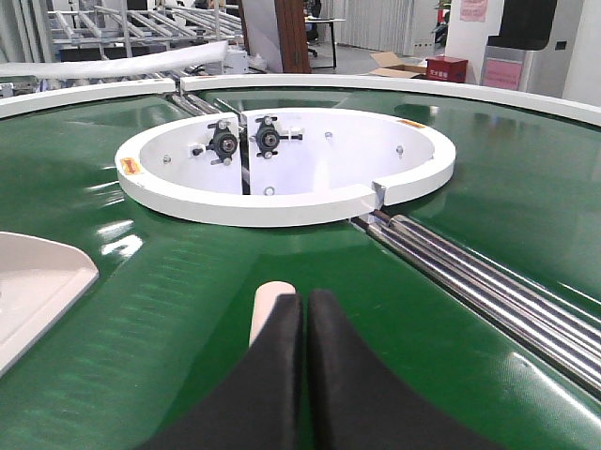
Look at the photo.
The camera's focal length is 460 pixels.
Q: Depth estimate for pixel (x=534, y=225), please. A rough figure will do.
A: about 0.69 metres
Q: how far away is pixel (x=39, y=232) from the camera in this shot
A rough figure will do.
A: about 0.65 metres
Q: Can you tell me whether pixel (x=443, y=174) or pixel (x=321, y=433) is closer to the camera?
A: pixel (x=321, y=433)
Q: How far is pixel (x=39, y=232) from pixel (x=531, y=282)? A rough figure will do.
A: about 0.64 metres
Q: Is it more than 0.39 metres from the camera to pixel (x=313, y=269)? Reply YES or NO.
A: YES
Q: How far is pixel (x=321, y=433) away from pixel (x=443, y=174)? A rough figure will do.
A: about 0.75 metres
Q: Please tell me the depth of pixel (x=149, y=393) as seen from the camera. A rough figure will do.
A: about 0.39 metres
